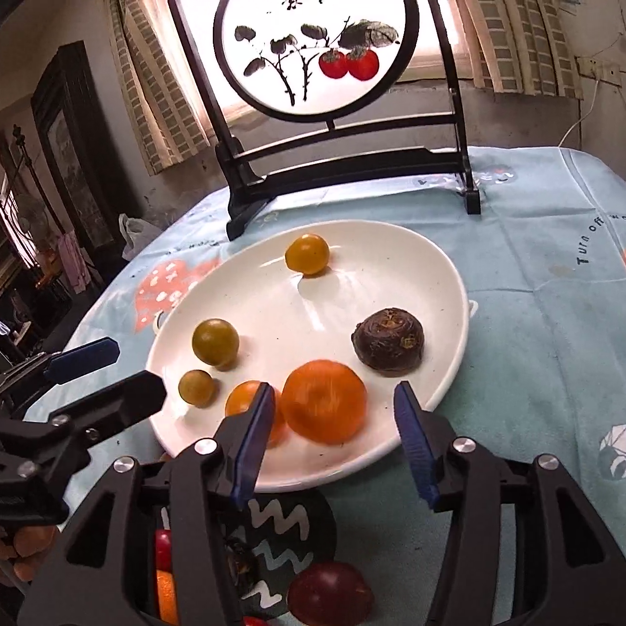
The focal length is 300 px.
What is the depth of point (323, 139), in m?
0.357
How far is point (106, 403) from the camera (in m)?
0.082
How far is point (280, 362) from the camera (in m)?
0.217
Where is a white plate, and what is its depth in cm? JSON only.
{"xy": [291, 320], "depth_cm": 24.7}
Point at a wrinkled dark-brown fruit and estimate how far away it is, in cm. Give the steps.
Pixel: (387, 342)
Endpoints: (352, 341), (424, 341)
Size in the image = 424 - 352 = 72 px
Physical size ≈ 4.5 cm
Distance from the camera = focal length · physical size / size in the image = 300 · 4.5 / 72 = 18.8 cm
